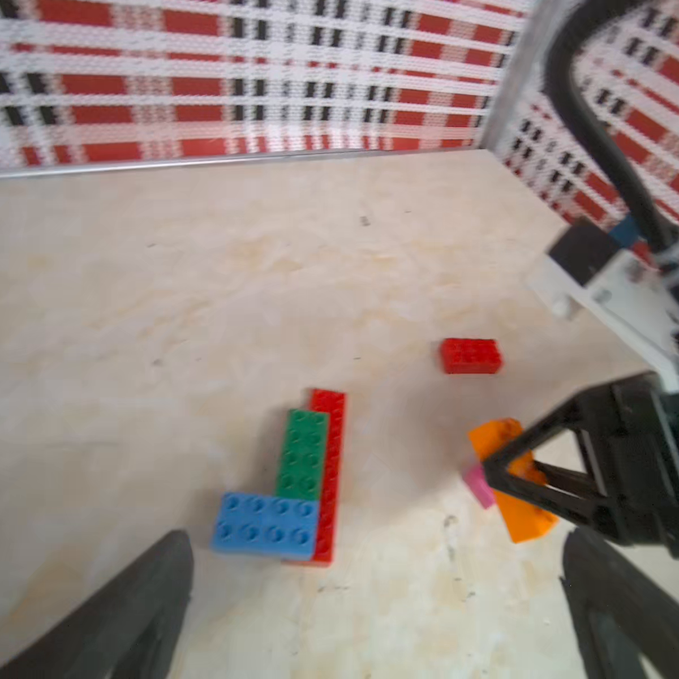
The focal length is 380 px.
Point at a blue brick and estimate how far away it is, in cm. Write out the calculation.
Location: (263, 524)
Edge pixels: (216, 520), (316, 531)
Span in the image = sqrt((316 - 216)^2 + (531 - 520)^2) = 101 px
Physical span ≈ 6.3 cm
Distance from the camera = focal length * physical span / span in the image = 380 * 6.3 / 101 = 23.7 cm
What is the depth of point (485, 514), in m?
0.33
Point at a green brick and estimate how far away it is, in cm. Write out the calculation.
Location: (305, 434)
Edge pixels: (297, 498), (308, 410)
Span in the image = sqrt((308 - 297)^2 + (498 - 410)^2) = 89 px
Physical span ≈ 6.1 cm
Distance from the camera = focal length * physical span / span in the image = 380 * 6.1 / 89 = 26.0 cm
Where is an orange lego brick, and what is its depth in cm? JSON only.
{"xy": [527, 519], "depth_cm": 21.5}
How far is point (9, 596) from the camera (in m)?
0.23
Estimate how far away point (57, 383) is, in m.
0.30
